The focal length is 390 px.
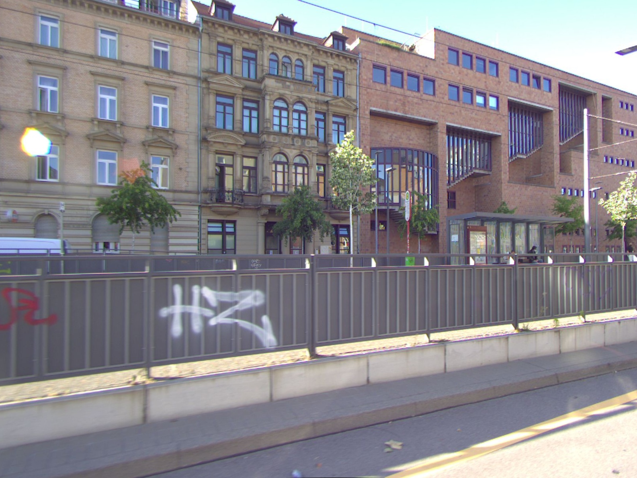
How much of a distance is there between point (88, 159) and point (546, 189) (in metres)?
43.1

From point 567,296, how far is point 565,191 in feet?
152

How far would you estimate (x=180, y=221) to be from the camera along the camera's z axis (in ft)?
86.1

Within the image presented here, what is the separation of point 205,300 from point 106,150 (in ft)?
83.2

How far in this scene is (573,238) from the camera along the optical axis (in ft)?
145

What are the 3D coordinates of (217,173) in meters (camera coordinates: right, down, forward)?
(-8.43, -5.34, 33.47)

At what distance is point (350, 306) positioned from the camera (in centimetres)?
398

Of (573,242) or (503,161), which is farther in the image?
(573,242)

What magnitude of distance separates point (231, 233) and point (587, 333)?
24.9 metres

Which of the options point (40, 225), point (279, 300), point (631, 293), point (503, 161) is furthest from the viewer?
point (503, 161)

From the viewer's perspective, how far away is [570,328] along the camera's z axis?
5162 millimetres

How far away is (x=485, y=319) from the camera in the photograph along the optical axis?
4721 mm

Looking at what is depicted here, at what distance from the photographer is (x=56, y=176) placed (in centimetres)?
2366

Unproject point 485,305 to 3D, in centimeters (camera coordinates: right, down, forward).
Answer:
(208, 79, 475)

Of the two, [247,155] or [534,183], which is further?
[534,183]

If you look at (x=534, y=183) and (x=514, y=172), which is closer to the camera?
(x=534, y=183)

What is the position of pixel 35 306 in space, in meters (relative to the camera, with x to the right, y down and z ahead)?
(-1.98, 0.46, 2.85)

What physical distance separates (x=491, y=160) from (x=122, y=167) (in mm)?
34036

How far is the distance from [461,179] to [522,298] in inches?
1557

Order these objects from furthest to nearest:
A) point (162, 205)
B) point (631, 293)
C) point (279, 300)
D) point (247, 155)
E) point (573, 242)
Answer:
point (573, 242), point (247, 155), point (162, 205), point (631, 293), point (279, 300)

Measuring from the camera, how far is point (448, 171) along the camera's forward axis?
37.9m

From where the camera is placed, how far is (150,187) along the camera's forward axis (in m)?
21.7

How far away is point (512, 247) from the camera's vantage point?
21.1 metres
